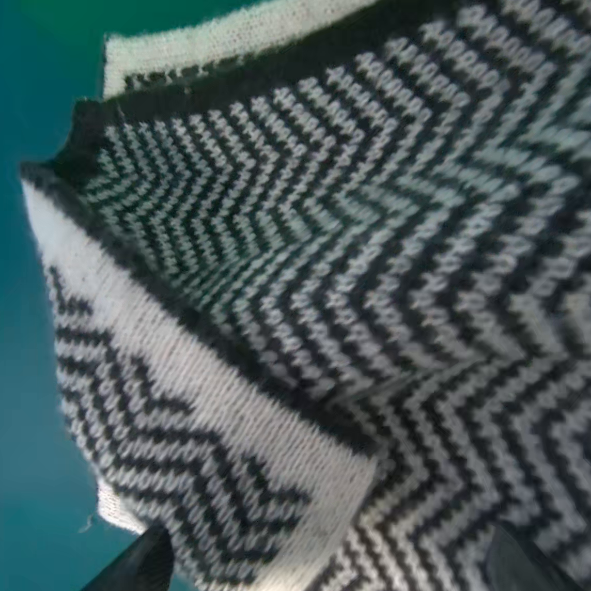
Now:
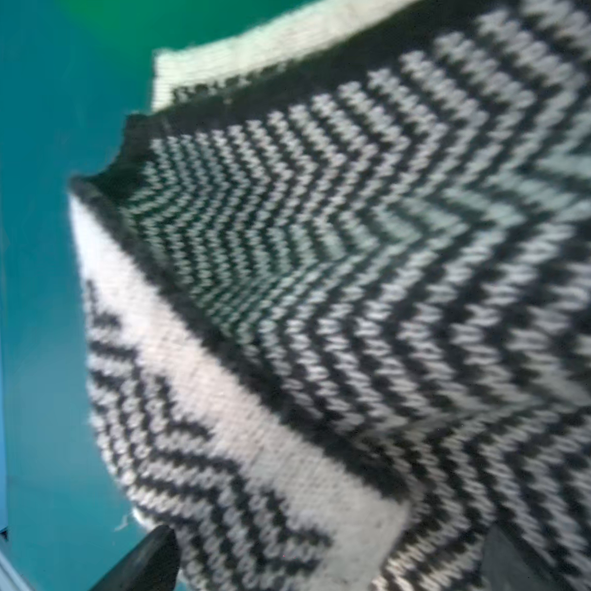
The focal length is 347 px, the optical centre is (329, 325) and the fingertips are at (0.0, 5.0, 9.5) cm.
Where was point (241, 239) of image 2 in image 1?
[206, 227]
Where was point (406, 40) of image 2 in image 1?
[359, 41]
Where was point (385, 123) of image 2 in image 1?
[341, 117]
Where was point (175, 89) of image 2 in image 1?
[128, 76]
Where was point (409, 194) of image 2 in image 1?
[367, 182]
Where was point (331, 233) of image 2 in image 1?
[296, 219]
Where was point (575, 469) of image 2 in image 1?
[514, 414]
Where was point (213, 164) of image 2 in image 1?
[173, 152]
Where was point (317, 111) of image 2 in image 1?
[278, 104]
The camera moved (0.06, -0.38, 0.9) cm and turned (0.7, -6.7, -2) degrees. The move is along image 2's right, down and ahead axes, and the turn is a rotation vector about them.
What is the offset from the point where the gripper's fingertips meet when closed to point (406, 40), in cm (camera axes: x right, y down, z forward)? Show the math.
Same point in image 1: (359, 41)
Lens distortion: small
Without the rotation = (359, 41) rotated by (-0.7, 6.7, 2) degrees = (410, 45)
Shift in y = 45 - 40 = 5 px, too small to triangulate
Estimated depth ≈ 10.6 cm
Right of the camera ≈ 2.4 cm
Down from the camera ≈ -8.2 cm
From the fingertips = (right, down, depth) - fingertips = (2.4, -8.2, 10.6) - (0.0, 5.0, 9.5) = (2.4, -13.2, 1.1) cm
Would closing now pinch that exact spot? no
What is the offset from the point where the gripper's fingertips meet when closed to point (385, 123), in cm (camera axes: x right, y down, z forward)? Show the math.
Same point in image 1: (341, 117)
Lens distortion: small
Without the rotation = (341, 117) rotated by (-0.7, 6.7, 2) degrees = (389, 121)
Shift in x = 389 - 385 = 4 px, too small to triangulate
Estimated depth ≈ 11.1 cm
Right of the camera ≈ 1.8 cm
Down from the camera ≈ -6.1 cm
From the fingertips = (right, down, depth) - fingertips = (1.8, -6.1, 11.1) - (0.0, 5.0, 9.5) = (1.8, -11.1, 1.6) cm
Would closing now pinch that exact spot? no
